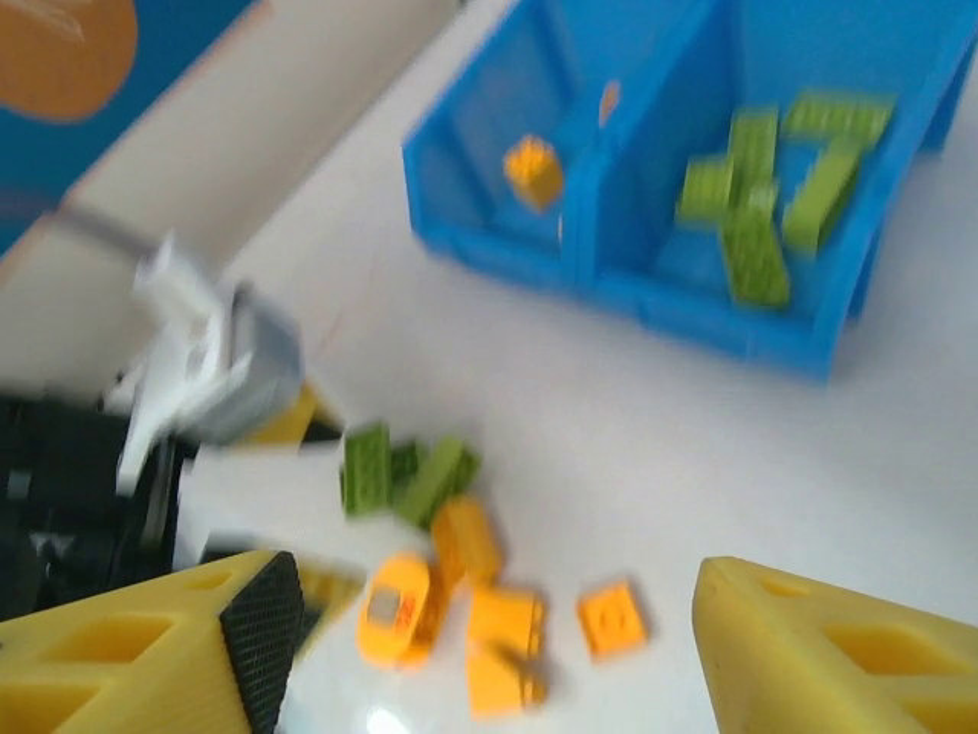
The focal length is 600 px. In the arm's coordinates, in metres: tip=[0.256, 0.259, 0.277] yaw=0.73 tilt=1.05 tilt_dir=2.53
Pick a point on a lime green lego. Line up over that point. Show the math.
Lime green lego: at (813, 213)
Going straight down, the gripper lands at: (681, 683)
Gap right in the image ~ 0.123 m
Gap up in the image ~ 0.253 m
Image right, in the arm's axes = (cos(yaw), sin(yaw)) = (cos(0.73), sin(0.73)) = (0.745, 0.667)
Image up, in the arm's axes = (-sin(yaw), cos(yaw)) = (-0.667, 0.745)
Move = gap right * image right + gap up * image up = 0.123 * (0.745, 0.667) + 0.253 * (-0.667, 0.745) = (-0.077, 0.271) m
Goal = tip + move = (0.256, 0.259) + (-0.077, 0.271) = (0.179, 0.530) m
Distance to move = sqrt((-0.077)**2 + 0.271**2) = 0.282 m
Lined up to begin with (within 0.02 m)? 0.282 >= 0.02, so no
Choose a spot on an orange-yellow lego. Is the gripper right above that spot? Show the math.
Orange-yellow lego: at (535, 175)
Going straight down, the gripper lands at: (681, 683)
Gap right in the image ~ -0.052 m
Gap up in the image ~ 0.357 m
Image right, in the arm's axes = (cos(yaw), sin(yaw)) = (cos(0.73), sin(0.73)) = (0.745, 0.667)
Image up, in the arm's axes = (-sin(yaw), cos(yaw)) = (-0.667, 0.745)
Move = gap right * image right + gap up * image up = -0.052 * (0.745, 0.667) + 0.357 * (-0.667, 0.745) = (-0.277, 0.231) m
Goal = tip + move = (0.256, 0.259) + (-0.277, 0.231) = (-0.021, 0.490) m
Distance to move = sqrt((-0.277)**2 + 0.231**2) = 0.361 m
Lined up (within 0.02 m)? 0.361 >= 0.02, so no
